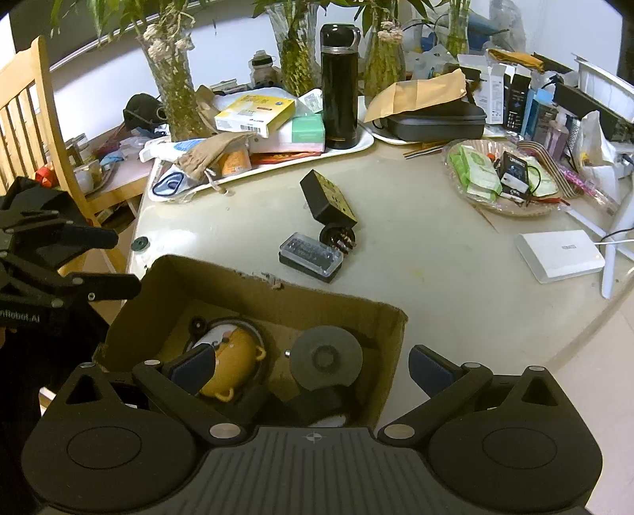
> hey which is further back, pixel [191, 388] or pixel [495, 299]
Pixel [495, 299]
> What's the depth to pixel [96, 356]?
20.0 cm
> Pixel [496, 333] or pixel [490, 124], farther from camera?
Pixel [490, 124]
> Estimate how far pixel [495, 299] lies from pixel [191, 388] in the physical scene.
32.8 cm
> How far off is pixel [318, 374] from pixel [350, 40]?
47.5 cm
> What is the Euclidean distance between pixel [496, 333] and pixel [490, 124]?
59.9 cm
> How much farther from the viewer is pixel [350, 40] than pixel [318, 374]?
14.1 cm
